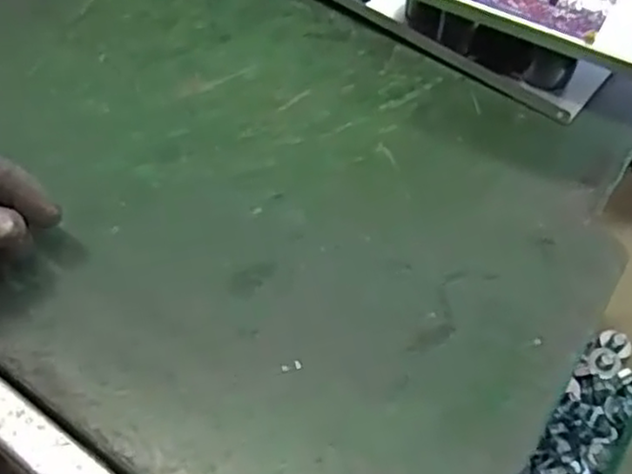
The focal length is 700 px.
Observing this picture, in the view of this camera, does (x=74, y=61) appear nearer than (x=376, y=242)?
No

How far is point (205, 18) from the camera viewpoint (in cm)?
52.1

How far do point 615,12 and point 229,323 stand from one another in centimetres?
30.7

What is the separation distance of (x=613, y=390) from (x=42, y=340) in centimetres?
32.9

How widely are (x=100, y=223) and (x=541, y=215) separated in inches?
10.08

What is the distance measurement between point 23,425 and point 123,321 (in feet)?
0.219

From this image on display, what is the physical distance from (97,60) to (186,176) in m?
0.145

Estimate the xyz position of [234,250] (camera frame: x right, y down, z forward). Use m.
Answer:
(-0.046, 0.007, 0.391)

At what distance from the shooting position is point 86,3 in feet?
1.763

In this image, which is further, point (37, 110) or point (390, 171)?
point (37, 110)

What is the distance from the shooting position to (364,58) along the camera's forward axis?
0.494 meters

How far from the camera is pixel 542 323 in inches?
14.50

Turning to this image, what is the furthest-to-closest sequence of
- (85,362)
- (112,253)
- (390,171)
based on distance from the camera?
(390,171), (112,253), (85,362)

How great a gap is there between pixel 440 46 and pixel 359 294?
0.692 ft

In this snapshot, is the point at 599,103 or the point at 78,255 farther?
the point at 599,103

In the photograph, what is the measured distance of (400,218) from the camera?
1.341ft

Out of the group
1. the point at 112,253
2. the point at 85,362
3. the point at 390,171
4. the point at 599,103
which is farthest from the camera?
the point at 599,103

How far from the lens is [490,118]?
45.9cm

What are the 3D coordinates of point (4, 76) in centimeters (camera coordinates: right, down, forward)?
(-23.3, -12.1, 50.2)

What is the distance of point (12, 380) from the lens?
13.55 inches

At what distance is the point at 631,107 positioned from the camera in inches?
18.70

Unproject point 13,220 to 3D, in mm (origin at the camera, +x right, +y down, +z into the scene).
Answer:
(-155, -9, 349)

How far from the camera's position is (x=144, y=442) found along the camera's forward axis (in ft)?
1.063
